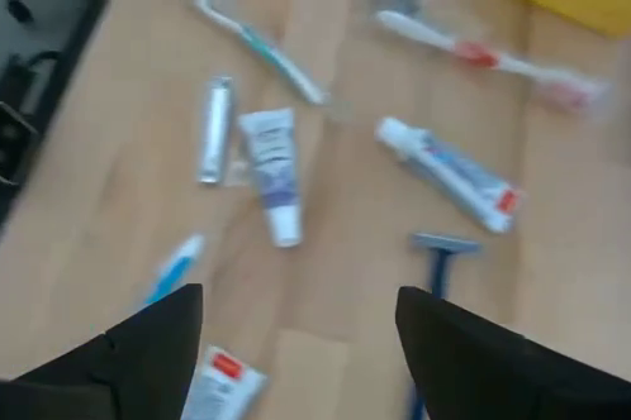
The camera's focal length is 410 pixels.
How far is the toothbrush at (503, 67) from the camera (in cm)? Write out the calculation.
Real size ≈ 15.9 cm
Opposite edges: (381, 26), (597, 100)
Size in the image = √((597 − 381)² + (100 − 26)²) = 228 px
Depth = focal length × real size ÷ size in the image = 410 × 15.9 ÷ 228 = 28.6 cm
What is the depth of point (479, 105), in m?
0.291
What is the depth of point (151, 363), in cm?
7.3
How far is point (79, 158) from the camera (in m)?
0.292
